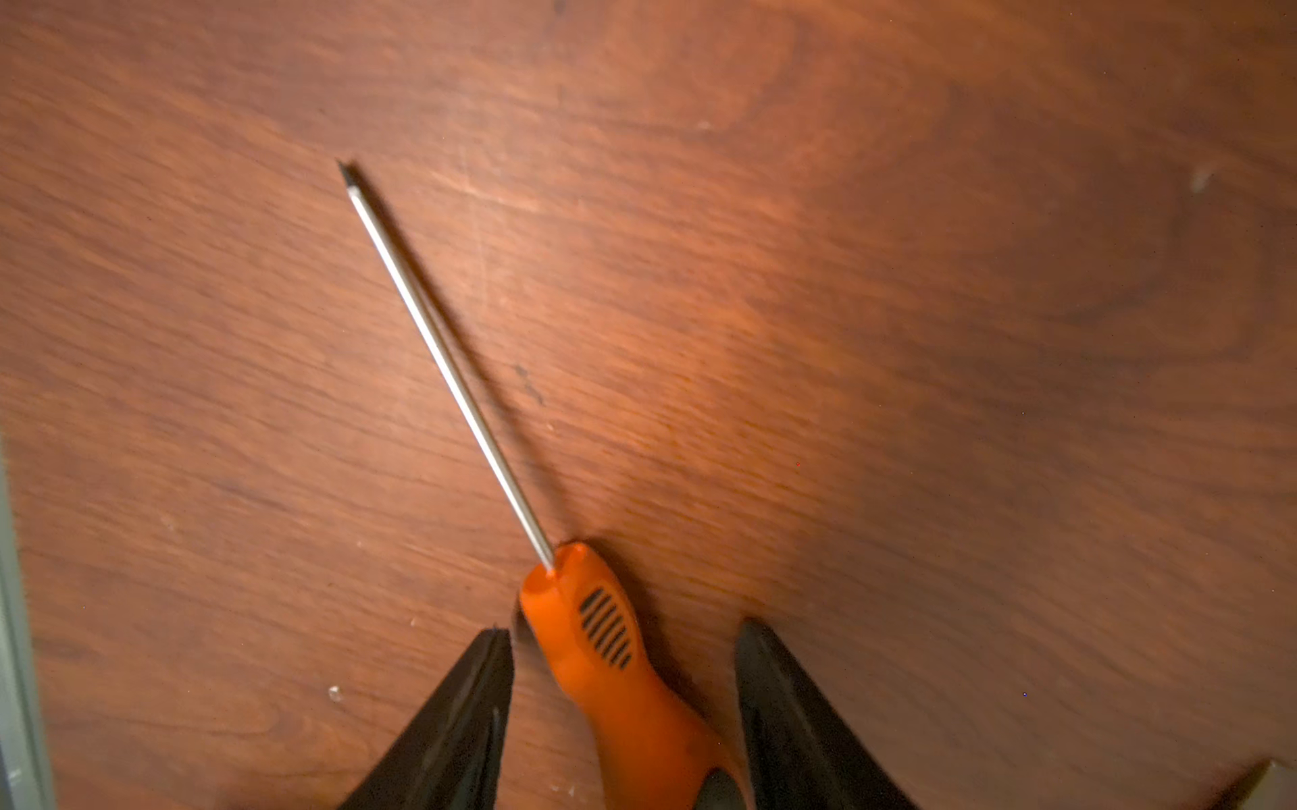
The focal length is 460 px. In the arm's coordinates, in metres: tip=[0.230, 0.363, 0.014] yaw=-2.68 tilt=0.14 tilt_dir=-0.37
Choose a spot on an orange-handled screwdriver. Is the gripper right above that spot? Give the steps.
Orange-handled screwdriver: at (610, 672)
Where the gripper would land: (635, 660)
Error right in the picture: about -0.004 m
Error up in the picture: about 0.010 m (measured in the arm's xy plane; from this camera angle, the point appears below the landing spot)
Picture right, in the arm's axes = (cos(yaw), sin(yaw)) = (cos(-2.68), sin(-2.68)) = (-0.895, -0.445)
Picture up, in the arm's axes = (-sin(yaw), cos(yaw)) = (0.445, -0.895)
Move = error right * picture right + error up * picture up = -0.004 * (-0.895, -0.445) + 0.010 * (0.445, -0.895) = (0.008, -0.007) m
Goal = tip + move = (0.230, 0.363) + (0.008, -0.007) = (0.238, 0.356) m
Distance to move = sqrt(0.008^2 + (-0.007)^2) = 0.011 m
Lined up (within 0.02 m)? 0.011 < 0.02, so yes
